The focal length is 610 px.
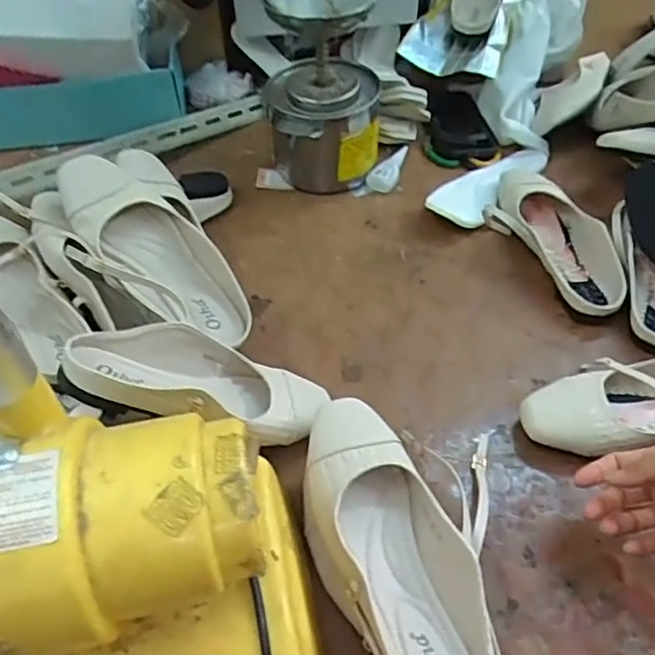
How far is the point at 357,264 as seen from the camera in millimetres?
696

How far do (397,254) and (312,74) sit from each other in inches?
9.74

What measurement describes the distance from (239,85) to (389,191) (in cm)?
32.2

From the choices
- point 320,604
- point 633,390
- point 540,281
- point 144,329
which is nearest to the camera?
point 320,604

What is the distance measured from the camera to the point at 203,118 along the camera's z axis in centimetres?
86.0

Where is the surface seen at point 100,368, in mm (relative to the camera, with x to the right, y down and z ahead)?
(-179, 32, 477)

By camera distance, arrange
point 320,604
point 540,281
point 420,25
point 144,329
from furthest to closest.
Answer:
point 420,25
point 540,281
point 144,329
point 320,604

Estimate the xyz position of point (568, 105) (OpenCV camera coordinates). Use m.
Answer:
(0.313, -0.288, 0.789)

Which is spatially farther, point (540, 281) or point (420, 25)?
point (420, 25)

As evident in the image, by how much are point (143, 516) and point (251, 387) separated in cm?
25.1

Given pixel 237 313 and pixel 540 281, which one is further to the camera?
pixel 540 281

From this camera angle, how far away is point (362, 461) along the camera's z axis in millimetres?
452

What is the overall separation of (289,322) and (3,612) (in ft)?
1.274

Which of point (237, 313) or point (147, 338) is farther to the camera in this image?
point (237, 313)

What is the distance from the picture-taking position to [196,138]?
0.862m

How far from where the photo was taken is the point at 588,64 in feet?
2.686

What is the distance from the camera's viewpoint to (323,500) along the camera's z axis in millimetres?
447

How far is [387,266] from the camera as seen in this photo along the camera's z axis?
69.4cm

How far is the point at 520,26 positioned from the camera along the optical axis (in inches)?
32.60

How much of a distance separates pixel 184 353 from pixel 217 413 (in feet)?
0.276

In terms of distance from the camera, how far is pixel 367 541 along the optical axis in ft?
1.467

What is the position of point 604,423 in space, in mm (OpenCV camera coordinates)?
(233, 81, 513)

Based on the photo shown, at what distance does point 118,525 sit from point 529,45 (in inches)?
31.95
